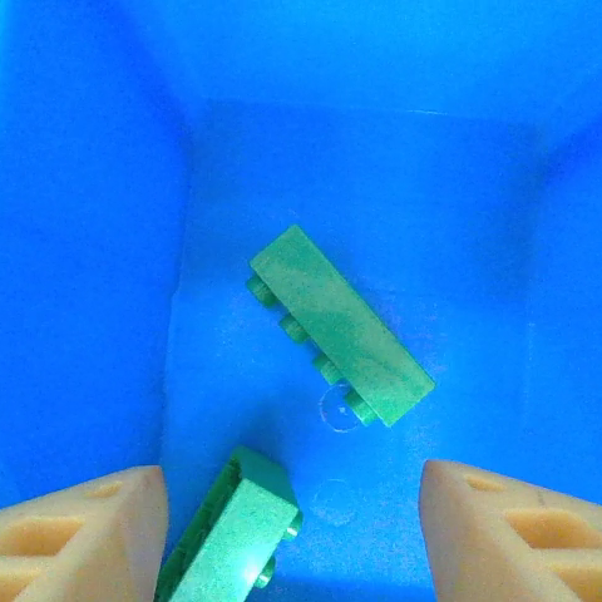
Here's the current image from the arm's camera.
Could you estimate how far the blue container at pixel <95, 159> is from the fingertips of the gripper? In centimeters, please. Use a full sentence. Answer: The distance separating the blue container from the fingertips is 8.0 cm.
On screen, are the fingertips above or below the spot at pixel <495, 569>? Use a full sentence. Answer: In the image, the fingertips are above the spot at pixel <495, 569>.
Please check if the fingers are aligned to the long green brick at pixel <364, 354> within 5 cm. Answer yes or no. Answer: Yes.
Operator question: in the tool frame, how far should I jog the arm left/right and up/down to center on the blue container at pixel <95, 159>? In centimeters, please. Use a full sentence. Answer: In the tool frame, pointing the fingers straight at the blue container at pixel <95, 159> calls for a shift of 4.3 cm to the left and 5.5 cm up.
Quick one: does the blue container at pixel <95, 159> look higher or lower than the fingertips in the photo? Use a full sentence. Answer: The blue container at pixel <95, 159> is higher in the photo.
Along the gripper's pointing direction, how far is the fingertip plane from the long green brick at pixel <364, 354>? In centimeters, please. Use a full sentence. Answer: Along where the gripper points, the separation between its tips and the long green brick at pixel <364, 354> is 5.3 cm.
